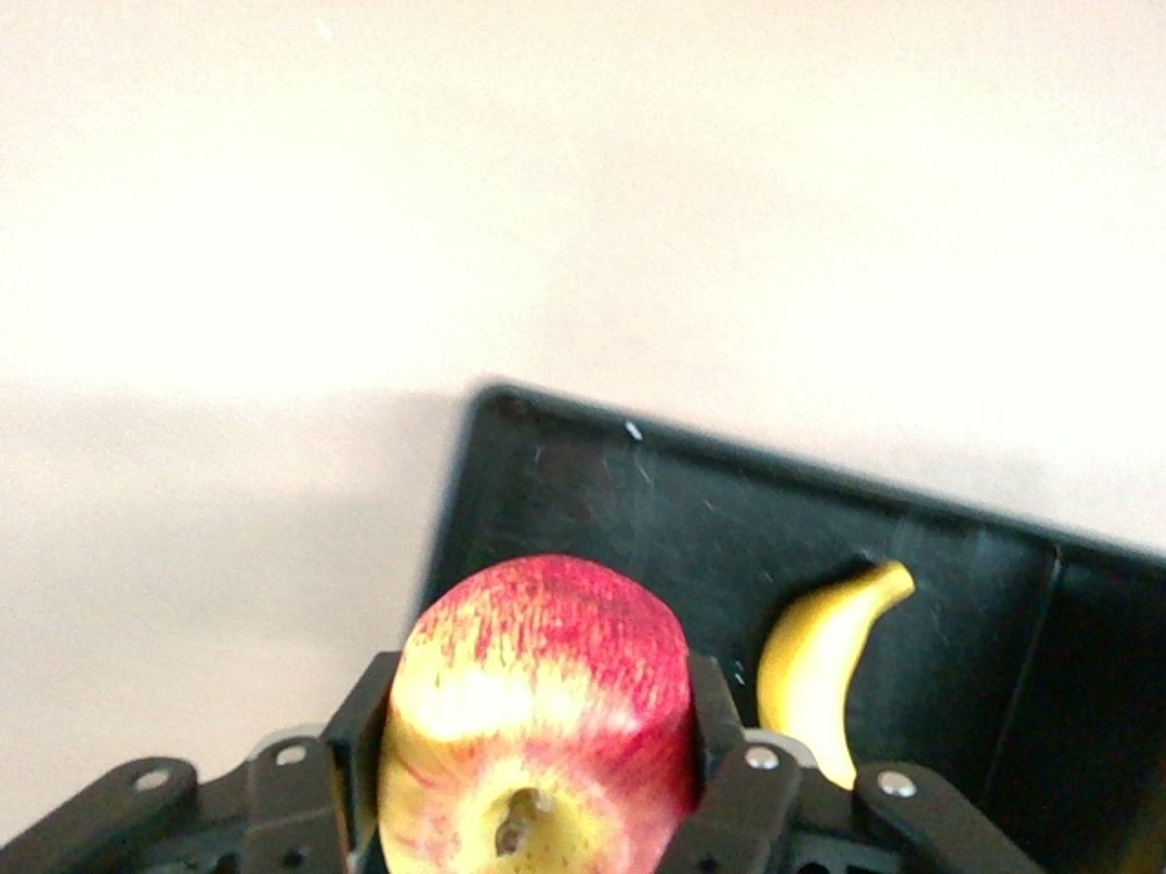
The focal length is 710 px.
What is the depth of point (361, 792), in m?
0.128
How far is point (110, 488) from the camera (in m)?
0.362
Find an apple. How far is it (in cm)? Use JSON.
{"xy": [540, 754], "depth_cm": 12.5}
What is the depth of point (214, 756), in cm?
37.6
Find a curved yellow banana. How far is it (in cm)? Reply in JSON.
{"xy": [815, 645], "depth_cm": 33.6}
